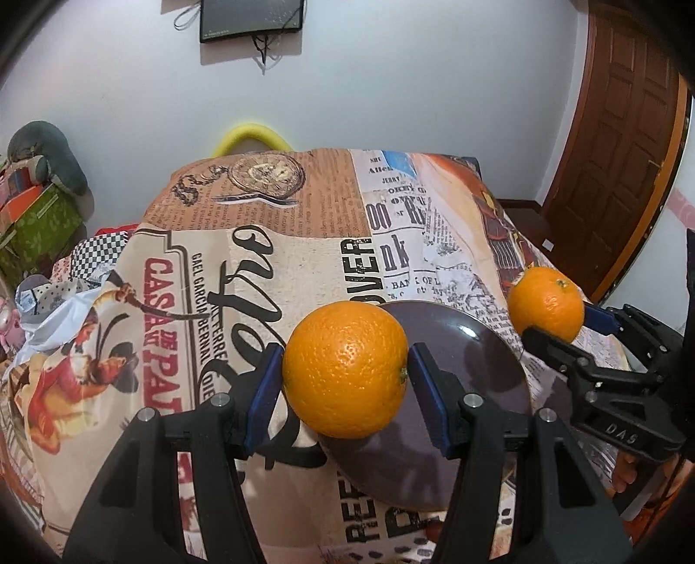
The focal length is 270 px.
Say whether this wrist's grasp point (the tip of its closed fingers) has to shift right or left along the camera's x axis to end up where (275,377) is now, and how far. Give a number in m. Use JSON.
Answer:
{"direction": "left", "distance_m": 0.028}

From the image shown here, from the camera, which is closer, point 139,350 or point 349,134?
point 139,350

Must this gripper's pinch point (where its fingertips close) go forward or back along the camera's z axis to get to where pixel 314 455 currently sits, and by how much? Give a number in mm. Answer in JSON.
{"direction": "forward", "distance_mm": 34}

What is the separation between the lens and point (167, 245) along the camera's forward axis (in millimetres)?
287

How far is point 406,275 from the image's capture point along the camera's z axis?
0.311m

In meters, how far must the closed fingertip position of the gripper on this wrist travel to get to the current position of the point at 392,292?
0.177

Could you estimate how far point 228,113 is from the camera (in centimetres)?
88.2

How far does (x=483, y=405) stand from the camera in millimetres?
69

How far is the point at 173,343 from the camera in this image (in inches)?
8.54

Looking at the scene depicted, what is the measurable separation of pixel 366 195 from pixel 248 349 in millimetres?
299

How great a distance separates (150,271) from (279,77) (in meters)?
1.014

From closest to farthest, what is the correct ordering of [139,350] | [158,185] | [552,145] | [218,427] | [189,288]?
[218,427] < [139,350] < [189,288] < [158,185] < [552,145]

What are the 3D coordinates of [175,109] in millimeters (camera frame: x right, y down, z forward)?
(-725, -714, 776)

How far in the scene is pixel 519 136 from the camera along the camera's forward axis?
1312 millimetres

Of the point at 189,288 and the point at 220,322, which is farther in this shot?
the point at 189,288

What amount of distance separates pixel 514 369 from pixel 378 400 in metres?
0.190

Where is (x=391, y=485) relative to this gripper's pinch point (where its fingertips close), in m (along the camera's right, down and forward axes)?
(0.029, 0.104, 0.008)

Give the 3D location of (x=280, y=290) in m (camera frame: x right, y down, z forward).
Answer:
(-0.072, 0.012, 0.280)

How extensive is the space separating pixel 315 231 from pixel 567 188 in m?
2.110

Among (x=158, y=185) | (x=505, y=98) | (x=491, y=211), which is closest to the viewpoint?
(x=491, y=211)

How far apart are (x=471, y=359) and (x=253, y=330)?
208 millimetres

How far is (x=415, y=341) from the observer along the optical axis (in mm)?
237

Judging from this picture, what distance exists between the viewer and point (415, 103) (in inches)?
42.07

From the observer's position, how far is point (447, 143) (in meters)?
1.271

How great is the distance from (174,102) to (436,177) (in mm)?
1087

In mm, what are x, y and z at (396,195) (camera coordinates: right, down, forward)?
(76, -133, 406)

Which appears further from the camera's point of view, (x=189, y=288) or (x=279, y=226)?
(x=279, y=226)
